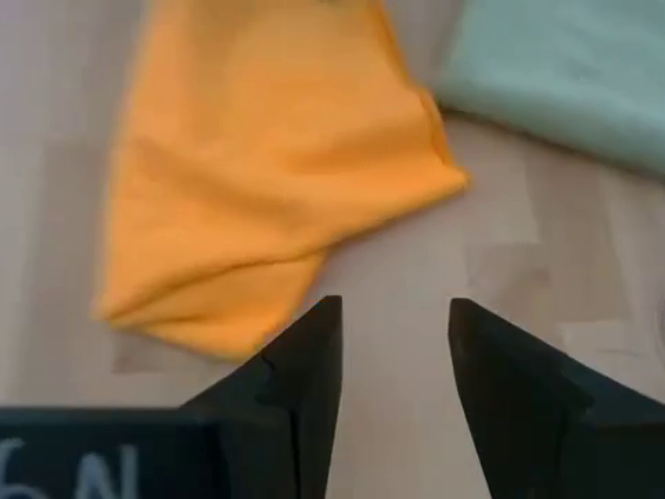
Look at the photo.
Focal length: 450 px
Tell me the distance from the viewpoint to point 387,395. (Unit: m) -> 0.23
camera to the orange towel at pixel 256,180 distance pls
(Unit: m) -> 0.25
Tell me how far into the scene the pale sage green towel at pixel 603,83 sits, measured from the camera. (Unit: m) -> 0.29
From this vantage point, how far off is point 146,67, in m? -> 0.27
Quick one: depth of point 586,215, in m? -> 0.27
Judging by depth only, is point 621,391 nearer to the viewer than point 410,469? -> Yes
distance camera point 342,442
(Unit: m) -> 0.22
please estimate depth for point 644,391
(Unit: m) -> 0.24
